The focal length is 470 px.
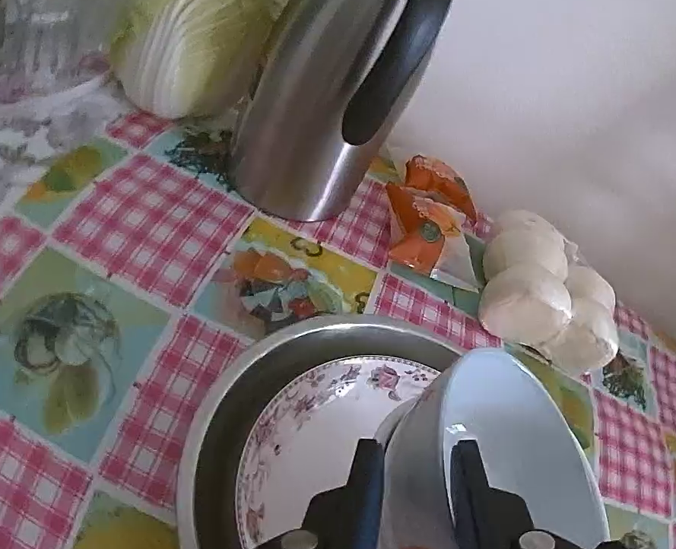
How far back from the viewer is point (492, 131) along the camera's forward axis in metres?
0.50

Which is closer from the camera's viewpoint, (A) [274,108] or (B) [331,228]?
(A) [274,108]

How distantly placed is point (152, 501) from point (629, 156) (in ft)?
1.87

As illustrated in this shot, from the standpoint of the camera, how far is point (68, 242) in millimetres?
300

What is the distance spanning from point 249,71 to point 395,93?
18.2 cm

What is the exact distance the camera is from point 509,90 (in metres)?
0.46

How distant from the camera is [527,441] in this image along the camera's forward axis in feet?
0.52

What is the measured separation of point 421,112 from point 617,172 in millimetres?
244

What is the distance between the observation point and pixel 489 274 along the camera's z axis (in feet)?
1.38

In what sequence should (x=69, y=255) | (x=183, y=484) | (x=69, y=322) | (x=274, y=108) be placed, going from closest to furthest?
(x=183, y=484)
(x=69, y=322)
(x=69, y=255)
(x=274, y=108)

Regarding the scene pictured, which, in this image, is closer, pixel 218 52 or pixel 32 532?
pixel 32 532

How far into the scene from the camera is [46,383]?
9.31 inches

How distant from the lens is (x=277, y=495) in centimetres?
21.6

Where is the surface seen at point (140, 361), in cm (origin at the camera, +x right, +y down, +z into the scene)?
(-12.5, 5.1, 27.1)

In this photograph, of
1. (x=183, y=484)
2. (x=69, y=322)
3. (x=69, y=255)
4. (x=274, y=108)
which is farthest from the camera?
(x=274, y=108)

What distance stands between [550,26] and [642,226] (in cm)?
28.6

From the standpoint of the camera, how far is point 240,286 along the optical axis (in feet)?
1.09

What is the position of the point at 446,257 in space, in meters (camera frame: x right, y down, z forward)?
(0.093, -0.015, 0.397)

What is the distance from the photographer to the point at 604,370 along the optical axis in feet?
1.46

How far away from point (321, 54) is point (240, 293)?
178 mm

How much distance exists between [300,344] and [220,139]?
26.7 centimetres

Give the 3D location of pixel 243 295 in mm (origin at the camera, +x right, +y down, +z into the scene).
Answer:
(-68, 14, 330)
